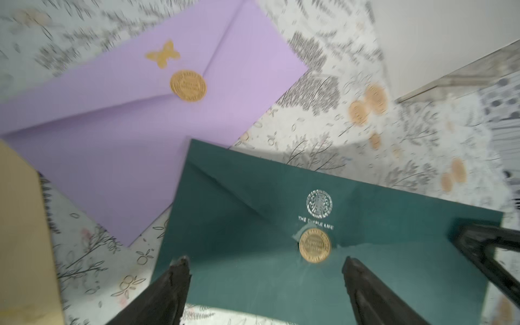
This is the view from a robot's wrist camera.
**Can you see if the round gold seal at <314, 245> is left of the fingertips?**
No

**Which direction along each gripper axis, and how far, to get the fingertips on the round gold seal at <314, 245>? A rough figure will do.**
Right: 4 cm, then down: 3 cm, then forward: 4 cm

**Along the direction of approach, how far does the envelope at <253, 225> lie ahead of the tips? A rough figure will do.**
4 cm

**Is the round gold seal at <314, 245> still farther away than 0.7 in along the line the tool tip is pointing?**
Yes

